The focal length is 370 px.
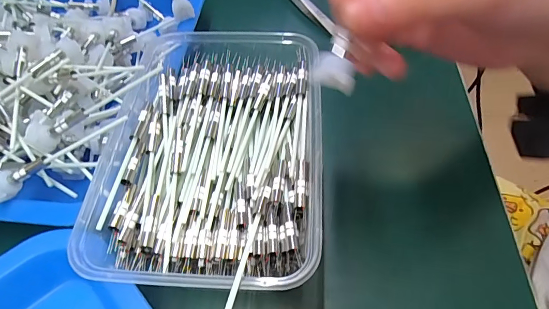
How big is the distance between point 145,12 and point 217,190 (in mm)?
229

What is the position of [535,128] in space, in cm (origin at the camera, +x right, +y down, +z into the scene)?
(18.0, -1.8, 25.8)

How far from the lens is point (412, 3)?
0.466ft

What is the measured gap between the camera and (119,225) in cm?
19.1

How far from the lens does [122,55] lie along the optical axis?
1.013 feet

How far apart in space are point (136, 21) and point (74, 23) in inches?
2.53

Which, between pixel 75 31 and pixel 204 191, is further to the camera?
pixel 75 31

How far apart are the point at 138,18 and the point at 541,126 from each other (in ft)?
1.122

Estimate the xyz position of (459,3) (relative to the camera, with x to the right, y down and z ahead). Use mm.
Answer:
(70, -58, 144)

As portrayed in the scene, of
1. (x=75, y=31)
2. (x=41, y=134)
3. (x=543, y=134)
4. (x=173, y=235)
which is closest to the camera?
(x=173, y=235)

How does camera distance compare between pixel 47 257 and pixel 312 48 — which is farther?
pixel 312 48

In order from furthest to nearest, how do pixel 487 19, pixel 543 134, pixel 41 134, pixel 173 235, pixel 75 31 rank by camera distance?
pixel 75 31
pixel 543 134
pixel 41 134
pixel 173 235
pixel 487 19

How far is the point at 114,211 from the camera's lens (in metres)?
0.193

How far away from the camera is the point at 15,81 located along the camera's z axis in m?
0.243

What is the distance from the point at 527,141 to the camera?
0.854ft

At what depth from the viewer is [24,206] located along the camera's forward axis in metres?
0.217

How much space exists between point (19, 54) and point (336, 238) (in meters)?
0.240

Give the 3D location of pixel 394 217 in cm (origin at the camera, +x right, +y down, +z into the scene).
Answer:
(8.1, 4.3, 25.2)

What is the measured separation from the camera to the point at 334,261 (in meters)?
0.223

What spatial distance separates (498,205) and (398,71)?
14.3 centimetres

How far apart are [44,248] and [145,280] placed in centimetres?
8.6

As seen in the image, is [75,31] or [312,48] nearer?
[312,48]

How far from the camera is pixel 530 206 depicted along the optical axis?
0.464 m
